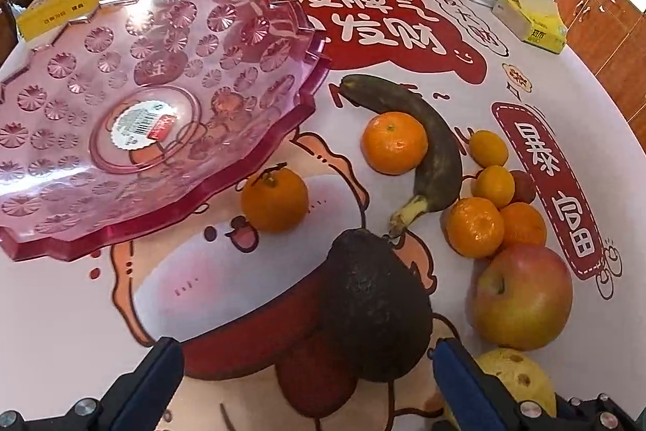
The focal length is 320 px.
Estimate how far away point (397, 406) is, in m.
0.17
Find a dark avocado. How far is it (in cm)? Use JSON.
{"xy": [377, 317], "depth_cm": 13.7}
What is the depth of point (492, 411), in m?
0.07
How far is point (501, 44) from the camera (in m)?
0.35
